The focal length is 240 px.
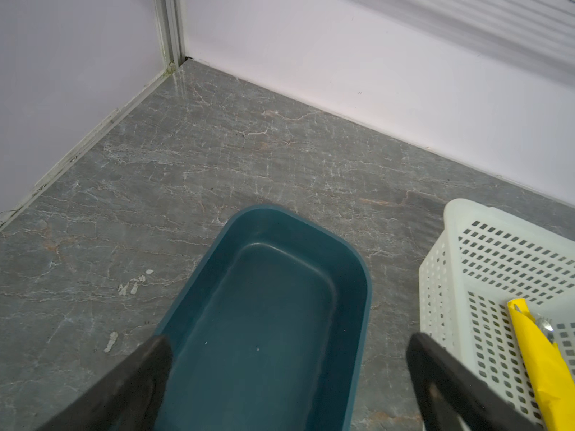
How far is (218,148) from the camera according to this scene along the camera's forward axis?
15.48 inches

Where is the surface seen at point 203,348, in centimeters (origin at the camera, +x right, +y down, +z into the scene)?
(-8.5, 12.6, 24.6)

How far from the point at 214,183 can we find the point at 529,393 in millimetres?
486

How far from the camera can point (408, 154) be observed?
0.50 meters

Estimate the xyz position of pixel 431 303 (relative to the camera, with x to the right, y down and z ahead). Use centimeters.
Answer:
(17.0, 9.8, 29.2)

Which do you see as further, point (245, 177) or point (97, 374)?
point (245, 177)

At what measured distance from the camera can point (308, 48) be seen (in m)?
0.46

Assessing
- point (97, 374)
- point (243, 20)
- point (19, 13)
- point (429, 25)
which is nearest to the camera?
point (97, 374)

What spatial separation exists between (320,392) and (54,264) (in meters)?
0.31

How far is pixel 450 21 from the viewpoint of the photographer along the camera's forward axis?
397 millimetres

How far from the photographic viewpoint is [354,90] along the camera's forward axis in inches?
19.64

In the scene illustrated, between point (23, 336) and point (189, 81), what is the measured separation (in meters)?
0.43

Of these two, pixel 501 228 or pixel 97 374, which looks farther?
pixel 501 228

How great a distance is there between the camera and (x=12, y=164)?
28.4 cm

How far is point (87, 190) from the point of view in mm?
306

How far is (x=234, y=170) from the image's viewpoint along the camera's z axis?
377 millimetres

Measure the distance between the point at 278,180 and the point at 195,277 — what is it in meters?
0.21

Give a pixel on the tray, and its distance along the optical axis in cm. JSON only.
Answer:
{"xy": [364, 284], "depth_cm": 25.7}
